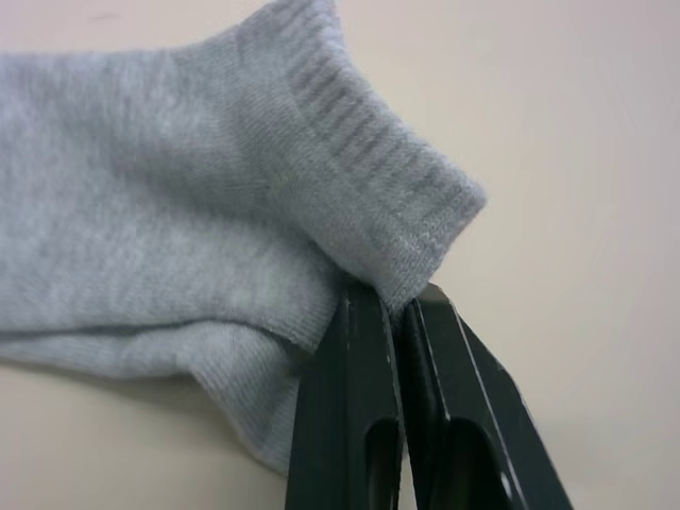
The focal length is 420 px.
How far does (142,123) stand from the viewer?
0.296 feet

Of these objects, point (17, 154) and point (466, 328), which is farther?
point (17, 154)

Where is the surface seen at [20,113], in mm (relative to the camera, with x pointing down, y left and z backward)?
(-33, 76, -98)

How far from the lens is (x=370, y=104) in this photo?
0.074 metres

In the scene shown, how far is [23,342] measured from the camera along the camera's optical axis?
3.52 inches

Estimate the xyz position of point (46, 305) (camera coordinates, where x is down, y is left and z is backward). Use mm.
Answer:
(11, 61, -86)

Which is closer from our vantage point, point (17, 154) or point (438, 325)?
point (438, 325)

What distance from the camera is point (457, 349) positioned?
0.066 meters

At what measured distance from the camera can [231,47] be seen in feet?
0.282

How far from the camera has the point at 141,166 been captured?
0.302ft

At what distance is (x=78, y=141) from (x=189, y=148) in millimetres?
30

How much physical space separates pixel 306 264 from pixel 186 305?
0.084 feet

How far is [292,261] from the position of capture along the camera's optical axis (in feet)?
0.287

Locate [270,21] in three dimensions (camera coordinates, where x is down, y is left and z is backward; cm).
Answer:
(-4.6, 1.4, -8.2)

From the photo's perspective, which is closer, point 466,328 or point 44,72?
point 466,328

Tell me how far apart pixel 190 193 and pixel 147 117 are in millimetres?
19

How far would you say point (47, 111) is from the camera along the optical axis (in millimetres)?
97

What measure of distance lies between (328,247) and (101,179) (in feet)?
0.183

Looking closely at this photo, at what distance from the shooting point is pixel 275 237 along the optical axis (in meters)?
0.089

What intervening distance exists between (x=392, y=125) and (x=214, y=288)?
0.048m

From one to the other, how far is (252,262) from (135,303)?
0.082 feet
